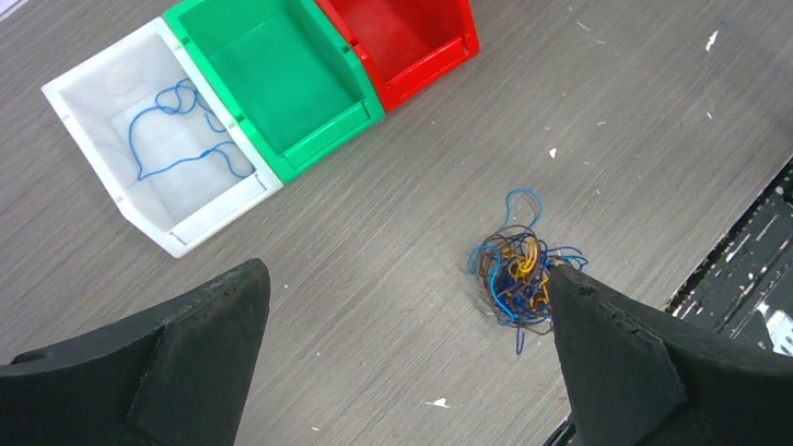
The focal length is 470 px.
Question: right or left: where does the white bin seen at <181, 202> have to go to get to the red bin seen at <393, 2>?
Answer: right

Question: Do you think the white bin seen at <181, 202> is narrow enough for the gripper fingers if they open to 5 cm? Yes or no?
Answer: No

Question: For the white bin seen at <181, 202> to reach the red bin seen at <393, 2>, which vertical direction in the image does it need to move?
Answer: up

